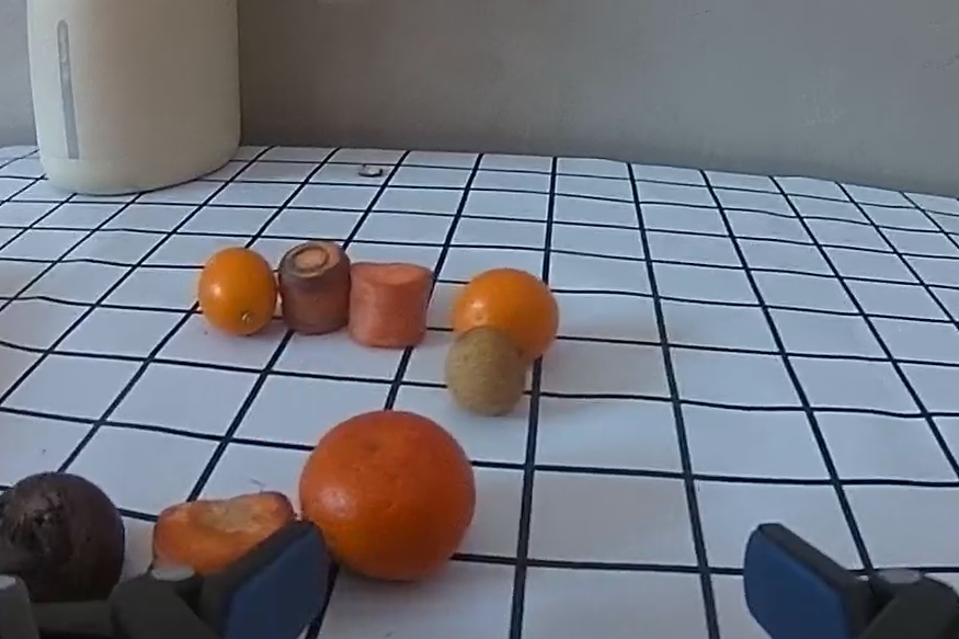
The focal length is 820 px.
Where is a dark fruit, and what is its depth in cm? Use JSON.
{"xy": [55, 534], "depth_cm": 16.1}
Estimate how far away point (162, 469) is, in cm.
22.8
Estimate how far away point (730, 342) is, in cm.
32.1
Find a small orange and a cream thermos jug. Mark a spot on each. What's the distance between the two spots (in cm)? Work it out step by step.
Small orange: at (390, 494), depth ≈ 18.3 cm
Cream thermos jug: at (134, 59), depth ≈ 39.4 cm
Difference in the image plane ≈ 27.0 cm
Depth difference = 39.4 - 18.3 = 21.1 cm
Total distance = √(difference in the image plane² + depth difference²) = √(27.0² + 21.1²) = 34.3 cm
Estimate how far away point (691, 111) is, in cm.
52.6
